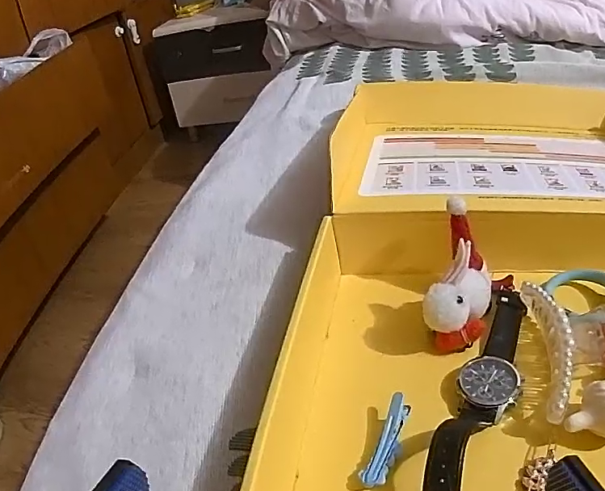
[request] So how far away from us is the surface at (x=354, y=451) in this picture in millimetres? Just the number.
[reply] 256
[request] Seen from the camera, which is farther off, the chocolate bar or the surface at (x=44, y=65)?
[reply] Chocolate bar not found.
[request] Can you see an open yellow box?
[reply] Yes.
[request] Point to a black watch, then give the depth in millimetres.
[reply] (x=485, y=383), 265 millimeters
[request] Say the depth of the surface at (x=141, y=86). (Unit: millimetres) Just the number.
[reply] 1567
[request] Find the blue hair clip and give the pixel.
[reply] (x=386, y=439)
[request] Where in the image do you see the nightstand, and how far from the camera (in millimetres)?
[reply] (x=215, y=64), 1489 millimeters
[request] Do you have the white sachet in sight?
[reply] No.
